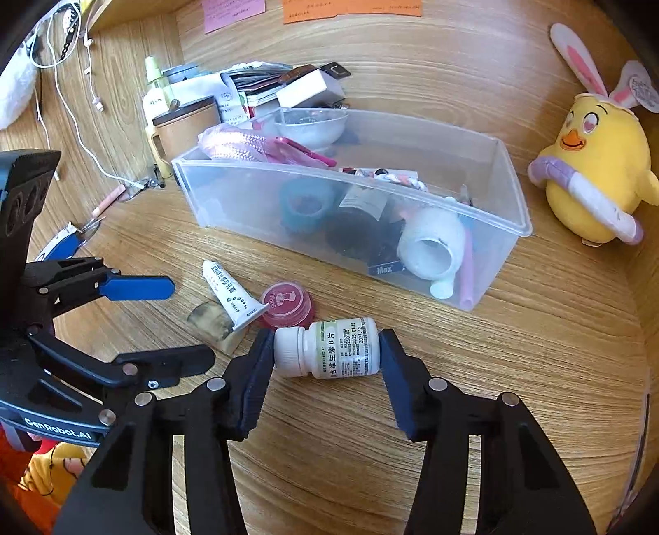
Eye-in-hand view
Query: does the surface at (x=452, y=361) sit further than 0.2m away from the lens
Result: Nope
